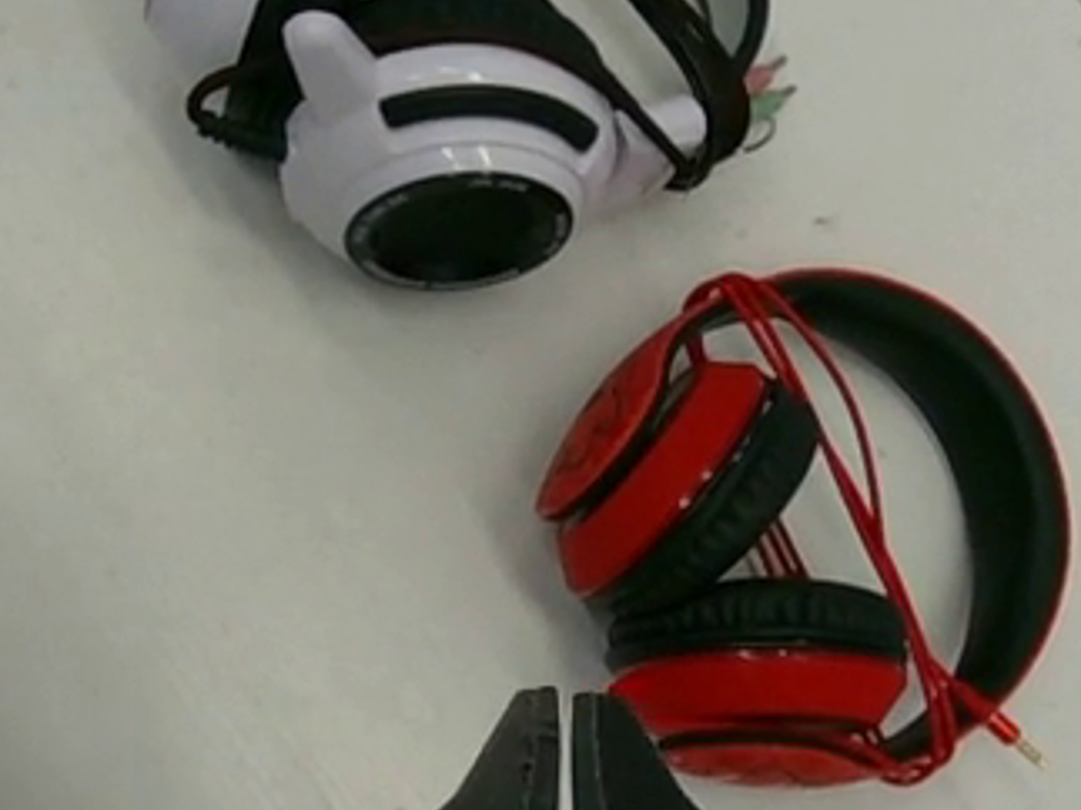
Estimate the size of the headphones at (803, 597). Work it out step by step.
True size ~ 16.3 cm
Edges: (803, 272), (803, 784)
Size in the image = 784 - 272 = 512 px
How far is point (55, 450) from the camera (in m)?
0.382
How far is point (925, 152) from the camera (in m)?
0.498
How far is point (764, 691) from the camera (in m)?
0.355
